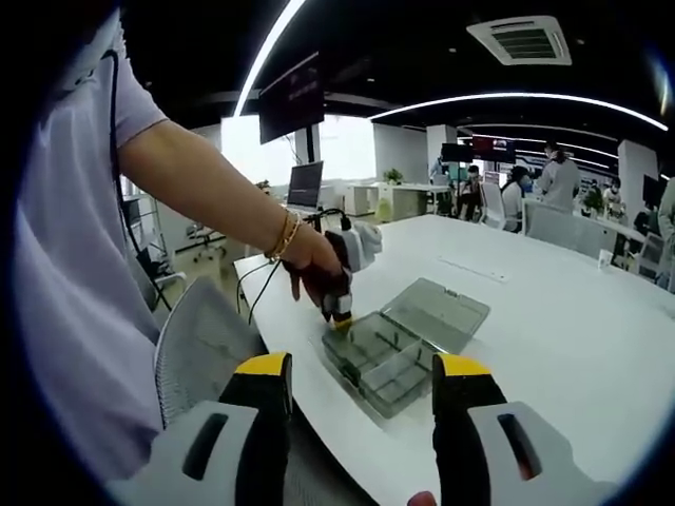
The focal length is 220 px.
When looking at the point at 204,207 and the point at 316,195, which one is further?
the point at 316,195

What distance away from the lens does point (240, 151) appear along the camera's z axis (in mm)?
3726

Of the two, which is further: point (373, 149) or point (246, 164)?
point (373, 149)

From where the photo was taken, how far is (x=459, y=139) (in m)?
5.530

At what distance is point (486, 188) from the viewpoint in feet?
6.542

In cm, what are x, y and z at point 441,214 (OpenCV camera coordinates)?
(182.5, -89.3, 433.5)

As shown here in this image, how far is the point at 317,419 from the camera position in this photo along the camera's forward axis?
0.233m

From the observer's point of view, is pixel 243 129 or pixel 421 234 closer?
pixel 421 234

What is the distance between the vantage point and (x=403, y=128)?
18.182 feet

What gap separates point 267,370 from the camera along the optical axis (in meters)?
0.083

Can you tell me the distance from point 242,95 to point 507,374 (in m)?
3.933

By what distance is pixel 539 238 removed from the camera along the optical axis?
0.854m

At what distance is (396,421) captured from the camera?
225 mm

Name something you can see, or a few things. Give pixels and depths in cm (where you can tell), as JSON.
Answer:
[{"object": "white table", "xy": [548, 347]}, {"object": "grey mesh chair", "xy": [206, 347]}, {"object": "box", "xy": [385, 364], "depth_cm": 26.9}]

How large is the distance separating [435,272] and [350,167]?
5106 millimetres

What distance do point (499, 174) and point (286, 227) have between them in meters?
3.128

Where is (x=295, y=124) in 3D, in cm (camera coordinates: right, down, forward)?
(-26.2, -59.8, 85.0)

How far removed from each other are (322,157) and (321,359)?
5.152m
